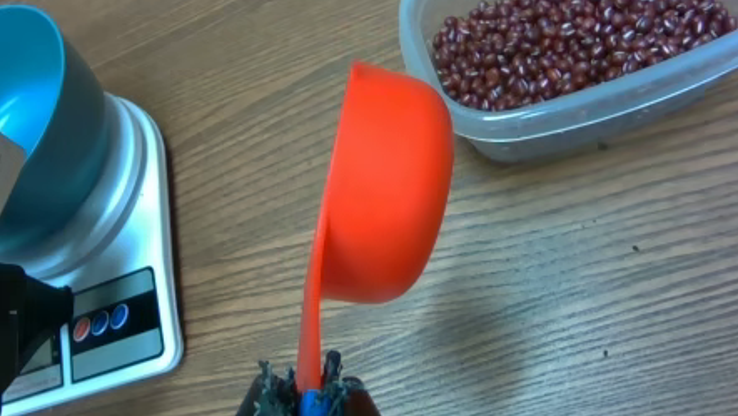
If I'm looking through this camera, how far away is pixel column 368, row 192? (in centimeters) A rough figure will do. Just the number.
11
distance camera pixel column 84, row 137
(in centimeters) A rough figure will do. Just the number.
31
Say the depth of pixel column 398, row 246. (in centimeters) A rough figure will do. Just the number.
12
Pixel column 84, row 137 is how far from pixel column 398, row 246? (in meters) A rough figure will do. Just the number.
0.26
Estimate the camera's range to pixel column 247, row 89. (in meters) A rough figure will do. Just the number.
0.39
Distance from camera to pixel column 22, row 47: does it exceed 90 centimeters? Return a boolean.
false
